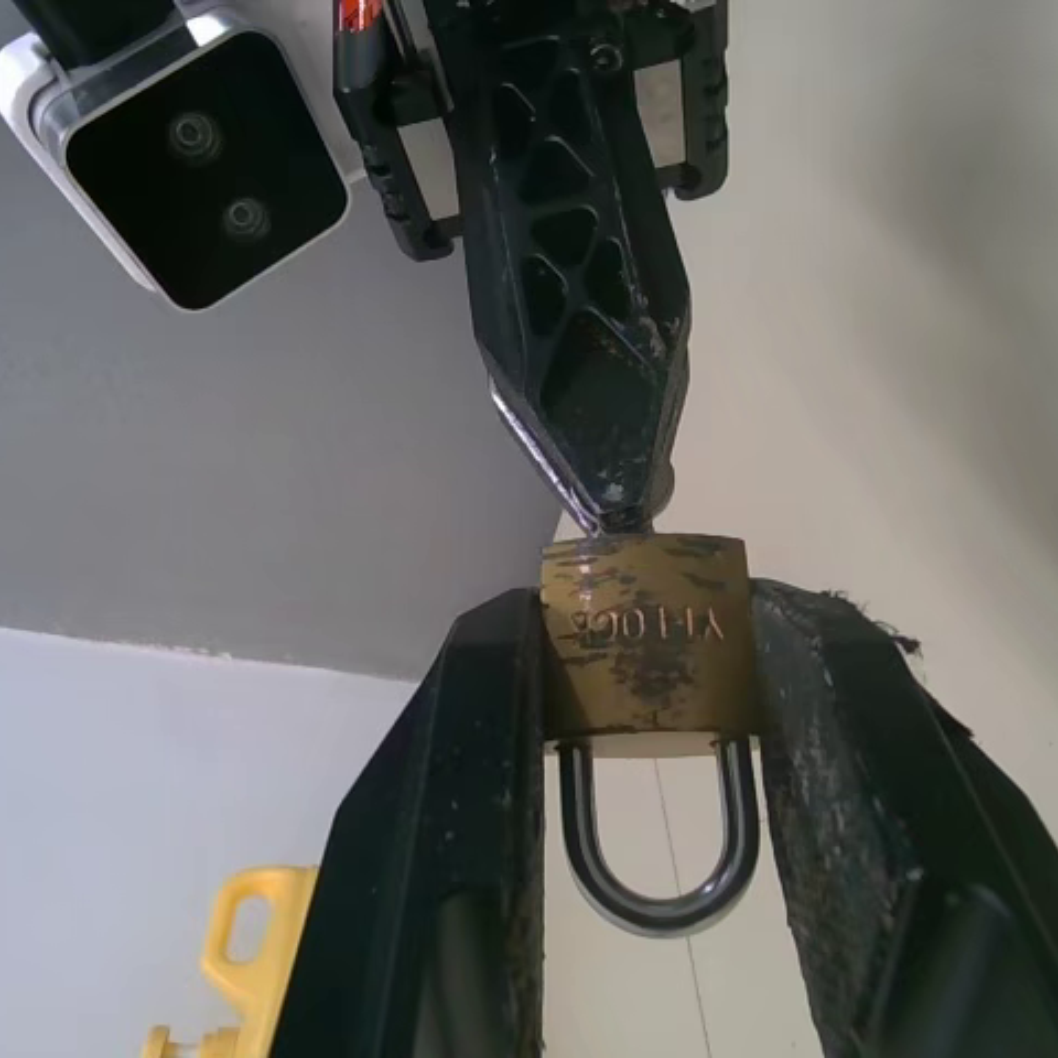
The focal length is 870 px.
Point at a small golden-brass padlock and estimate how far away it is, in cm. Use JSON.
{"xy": [646, 616], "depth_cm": 9.4}
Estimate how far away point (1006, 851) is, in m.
0.061
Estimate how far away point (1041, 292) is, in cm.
20.5
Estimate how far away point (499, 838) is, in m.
0.061
